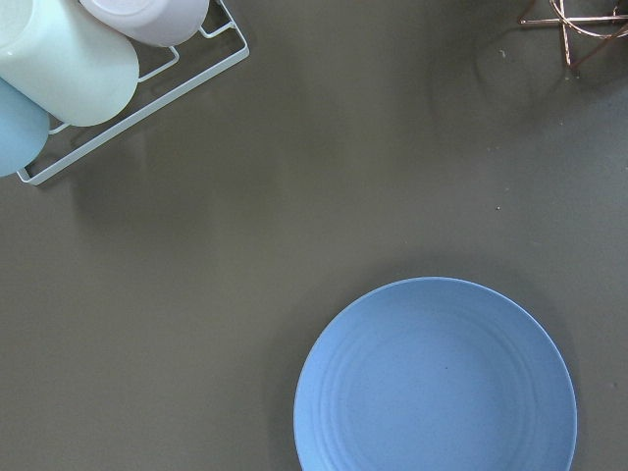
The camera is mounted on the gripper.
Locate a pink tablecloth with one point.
I can't find the pink tablecloth in this picture.
